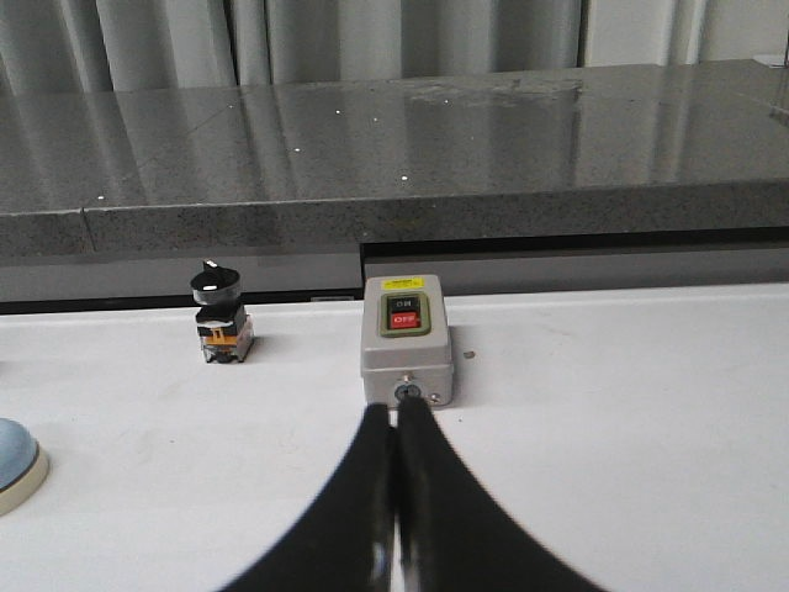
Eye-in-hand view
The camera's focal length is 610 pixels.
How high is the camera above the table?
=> 257 mm
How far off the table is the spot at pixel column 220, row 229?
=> 76 mm
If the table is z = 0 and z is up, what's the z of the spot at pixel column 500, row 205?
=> 86 mm
